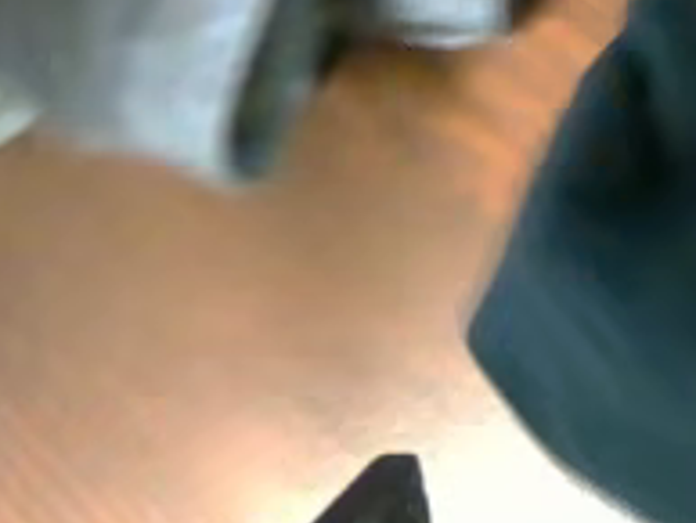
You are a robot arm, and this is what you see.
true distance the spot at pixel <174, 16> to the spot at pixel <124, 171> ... 9.9 centimetres
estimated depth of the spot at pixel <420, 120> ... 33.1 centimetres
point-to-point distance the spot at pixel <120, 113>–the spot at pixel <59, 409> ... 11.8 centimetres
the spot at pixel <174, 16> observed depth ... 29.2 centimetres
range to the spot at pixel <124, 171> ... 38.2 centimetres
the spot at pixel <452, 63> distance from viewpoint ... 32.7 centimetres
